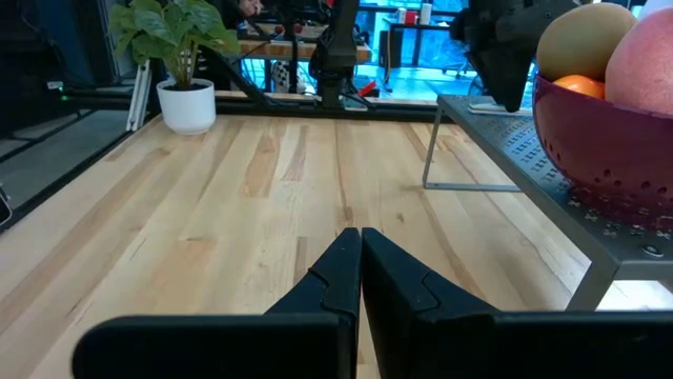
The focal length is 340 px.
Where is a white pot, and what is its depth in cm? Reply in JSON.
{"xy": [187, 105], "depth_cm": 58.9}
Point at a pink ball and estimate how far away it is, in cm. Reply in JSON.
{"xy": [638, 74], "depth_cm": 15.5}
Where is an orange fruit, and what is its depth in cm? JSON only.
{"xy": [578, 83], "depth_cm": 18.9}
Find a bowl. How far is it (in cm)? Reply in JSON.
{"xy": [606, 140], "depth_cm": 16.9}
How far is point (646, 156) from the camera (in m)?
0.16
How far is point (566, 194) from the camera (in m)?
0.23
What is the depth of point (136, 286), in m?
0.31
